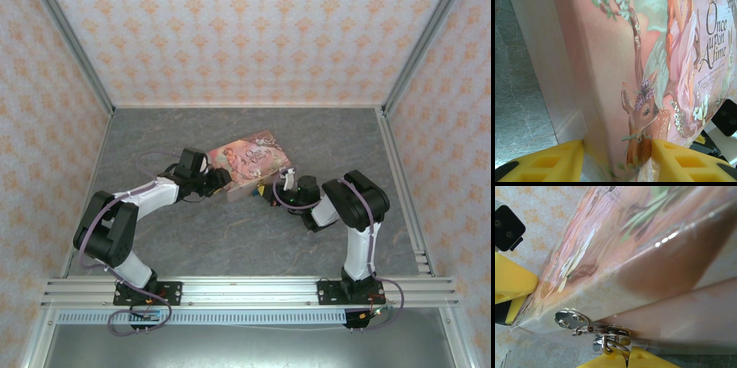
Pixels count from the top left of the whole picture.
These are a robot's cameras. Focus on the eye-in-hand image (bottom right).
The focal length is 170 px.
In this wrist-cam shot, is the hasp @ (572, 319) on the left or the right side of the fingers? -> left
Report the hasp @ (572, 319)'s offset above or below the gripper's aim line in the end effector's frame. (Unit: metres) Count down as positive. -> -0.029
